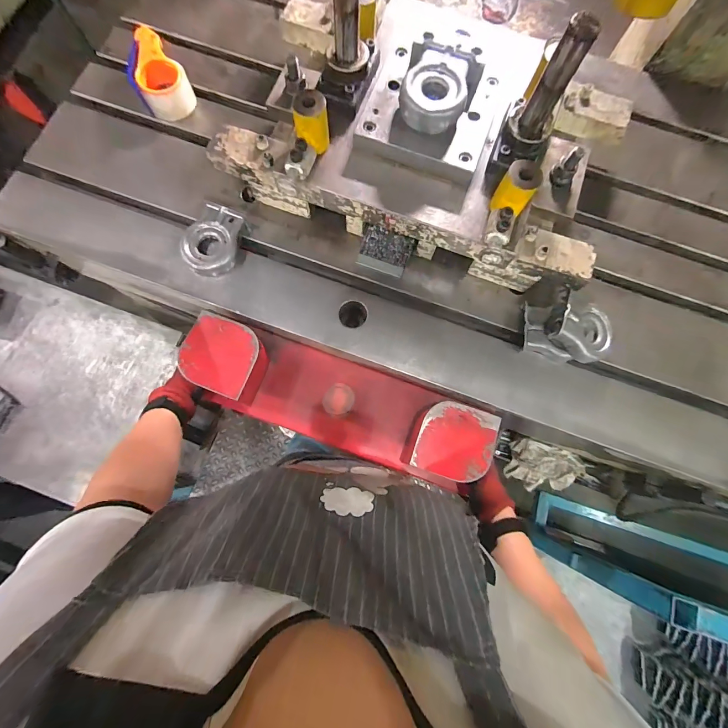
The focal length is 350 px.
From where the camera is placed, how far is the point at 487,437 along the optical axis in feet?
1.812

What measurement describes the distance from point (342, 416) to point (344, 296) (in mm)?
220

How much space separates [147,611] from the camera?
0.622 ft

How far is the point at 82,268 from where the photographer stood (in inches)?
31.46

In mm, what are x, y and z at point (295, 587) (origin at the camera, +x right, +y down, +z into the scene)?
(-41, 132, 205)

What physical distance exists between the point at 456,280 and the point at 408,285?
90 millimetres

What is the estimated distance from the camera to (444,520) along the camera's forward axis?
0.935ft

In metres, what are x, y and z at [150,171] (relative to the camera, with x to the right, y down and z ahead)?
(-0.456, -0.410, 0.741)

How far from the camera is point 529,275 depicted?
22.59 inches

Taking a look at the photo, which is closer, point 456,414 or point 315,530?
point 315,530

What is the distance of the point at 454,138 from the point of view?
56.1 cm

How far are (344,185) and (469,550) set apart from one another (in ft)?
1.754

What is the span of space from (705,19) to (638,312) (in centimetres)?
57.4

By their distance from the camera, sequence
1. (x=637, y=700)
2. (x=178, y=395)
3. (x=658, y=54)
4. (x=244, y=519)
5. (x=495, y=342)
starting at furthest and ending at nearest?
(x=637, y=700) → (x=658, y=54) → (x=495, y=342) → (x=178, y=395) → (x=244, y=519)

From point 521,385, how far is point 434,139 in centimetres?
43.5

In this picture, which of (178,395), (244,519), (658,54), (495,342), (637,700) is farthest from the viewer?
(637,700)

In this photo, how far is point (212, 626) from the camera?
0.604 feet

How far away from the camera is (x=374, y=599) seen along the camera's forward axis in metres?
0.211

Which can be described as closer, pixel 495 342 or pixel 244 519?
pixel 244 519

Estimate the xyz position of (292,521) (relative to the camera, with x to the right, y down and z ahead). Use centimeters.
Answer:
(-5.2, 11.5, 25.3)

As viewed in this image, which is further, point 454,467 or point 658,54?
point 658,54

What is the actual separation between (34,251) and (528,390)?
99.5 cm

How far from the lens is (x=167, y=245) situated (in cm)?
72.9
